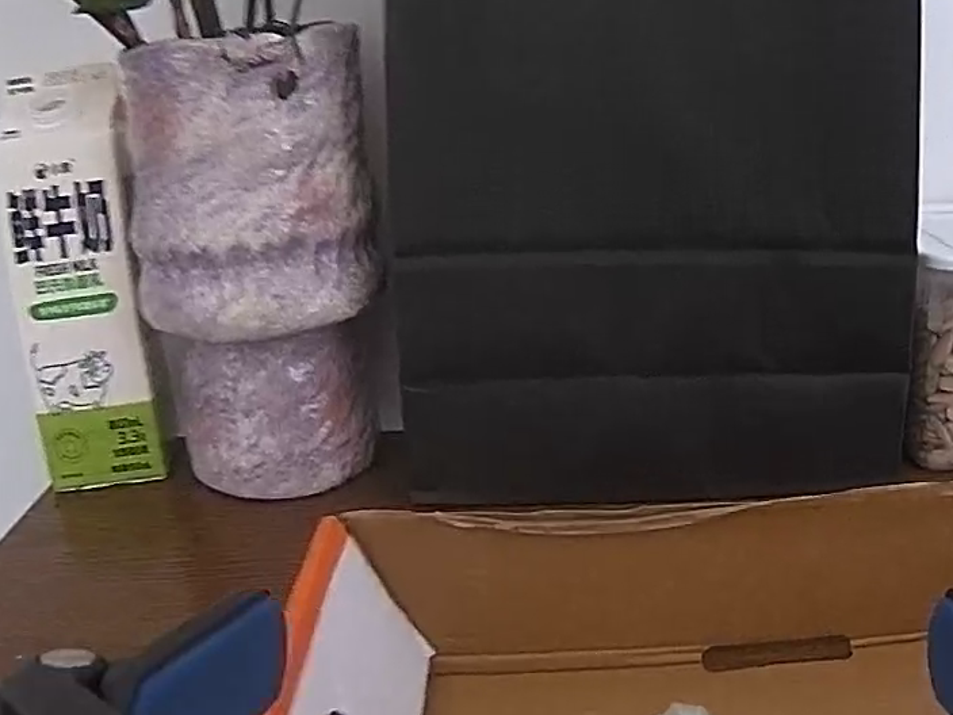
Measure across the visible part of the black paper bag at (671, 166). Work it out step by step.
Actual span ≈ 25.1 cm
Opposite edges: (390, 166), (915, 166)
Span in the image = 915 - 390 = 525 px
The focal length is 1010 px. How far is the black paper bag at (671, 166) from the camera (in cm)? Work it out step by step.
Distance from the camera = focal length · actual span / span in the image = 1010 · 25.1 / 525 = 48.3 cm
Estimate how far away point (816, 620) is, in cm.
38.1
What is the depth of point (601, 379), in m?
0.501
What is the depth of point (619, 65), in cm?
45.9
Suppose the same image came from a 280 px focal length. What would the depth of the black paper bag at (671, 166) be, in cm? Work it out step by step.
Distance from the camera = focal length · actual span / span in the image = 280 · 25.1 / 525 = 13.4 cm
